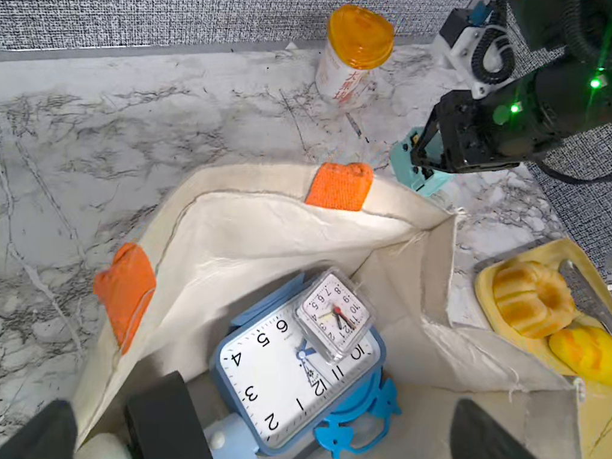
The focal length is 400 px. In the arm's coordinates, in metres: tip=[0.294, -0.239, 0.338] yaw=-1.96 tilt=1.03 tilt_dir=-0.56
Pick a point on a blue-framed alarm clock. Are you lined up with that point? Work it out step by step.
Blue-framed alarm clock: at (304, 352)
Going straight down, the gripper lands at: (169, 436)
Offset right in the image ≈ 0.116 m
Offset up in the image ≈ 0.062 m
Image right, in the arm's axes = (cos(yaw), sin(yaw)) = (cos(-1.96), sin(-1.96)) = (-0.379, -0.925)
Image up, in the arm's axes = (-sin(yaw), cos(yaw)) = (0.925, -0.379)
Move = offset right * image right + offset up * image up = 0.116 * (-0.379, -0.925) + 0.062 * (0.925, -0.379) = (0.013, -0.131) m
New position = tip + move = (0.294, -0.239) + (0.013, -0.131) = (0.307, -0.370) m
Length of the move = sqrt(0.013^2 + (-0.131)^2) = 0.132 m
Lined up (within 0.02 m)? 0.132 >= 0.02, so no
